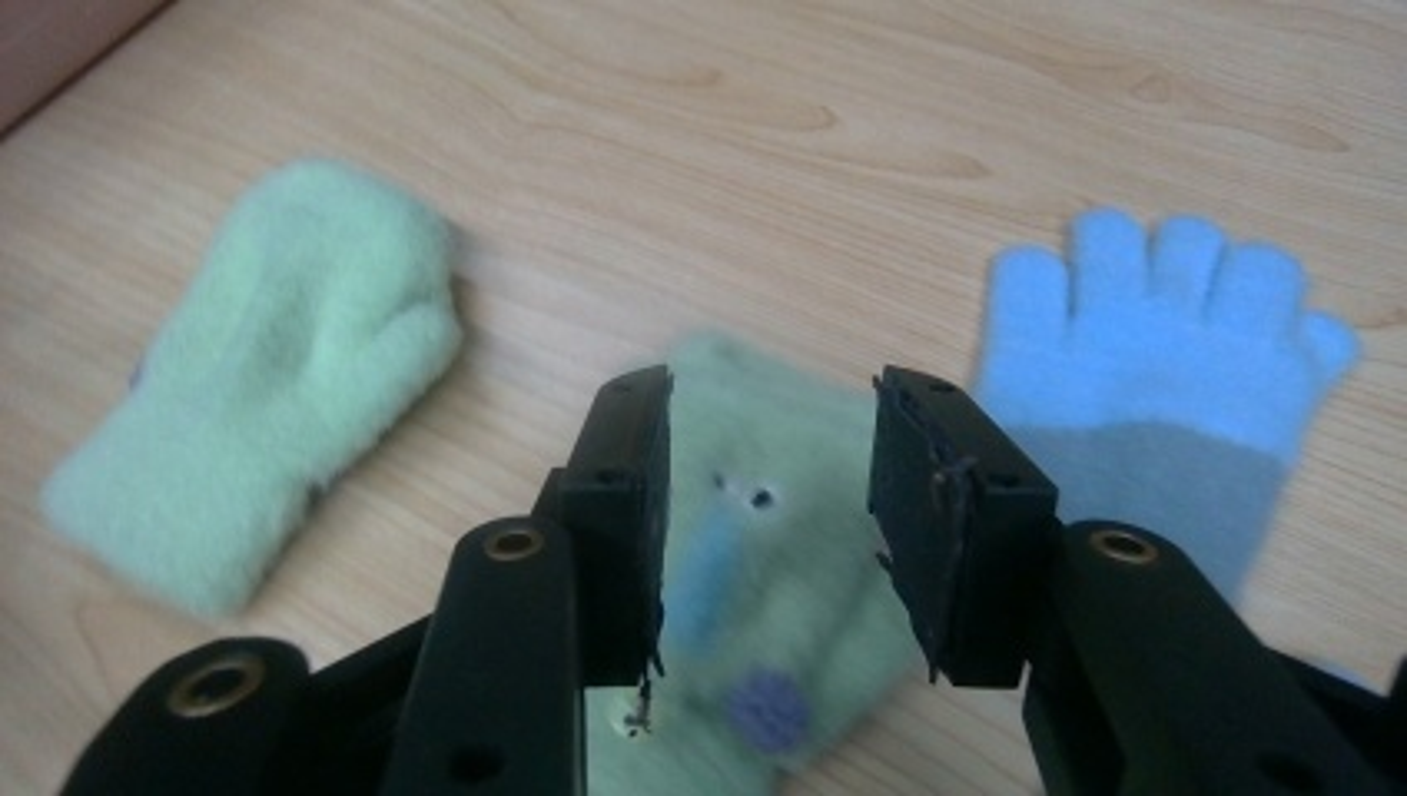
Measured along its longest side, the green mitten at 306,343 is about 0.109 m.
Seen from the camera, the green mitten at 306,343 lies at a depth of 0.178 m.
